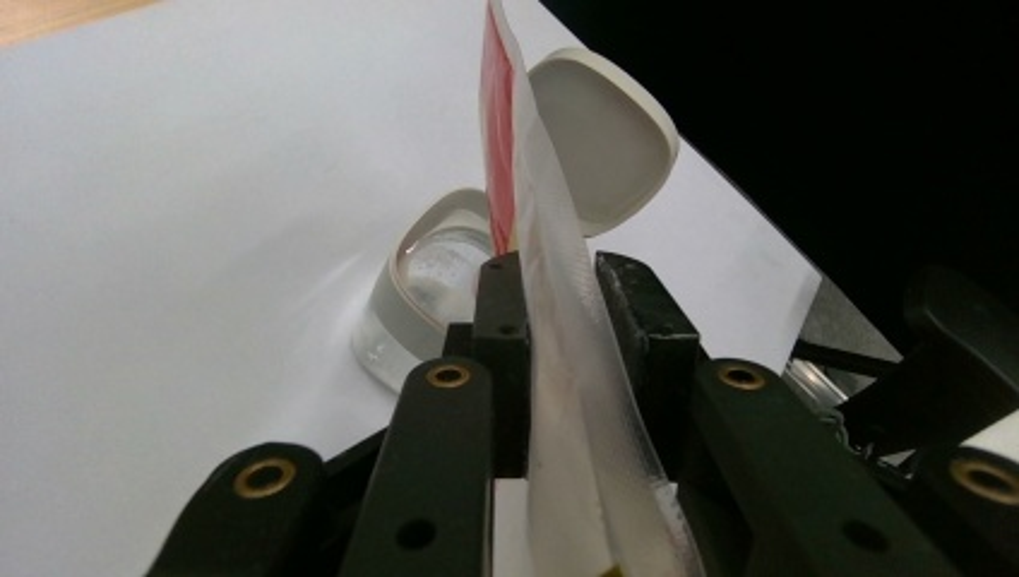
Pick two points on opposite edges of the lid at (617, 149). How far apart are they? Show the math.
True size ≈ 6.8 cm
Opposite edges: (582, 50), (639, 208)
Size in pixels = √((639 - 582)² + (208 - 50)²) = 168 px
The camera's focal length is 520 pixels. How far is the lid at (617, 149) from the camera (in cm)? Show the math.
Depth = focal length × true size / size in pixels = 520 × 6.8 / 168 = 21.0 cm
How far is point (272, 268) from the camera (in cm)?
29.6
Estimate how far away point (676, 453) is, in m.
0.083
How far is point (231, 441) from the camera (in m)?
0.254
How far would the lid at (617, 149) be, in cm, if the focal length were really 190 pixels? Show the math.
Depth = focal length × true size / size in pixels = 190 × 6.8 / 168 = 7.7 cm
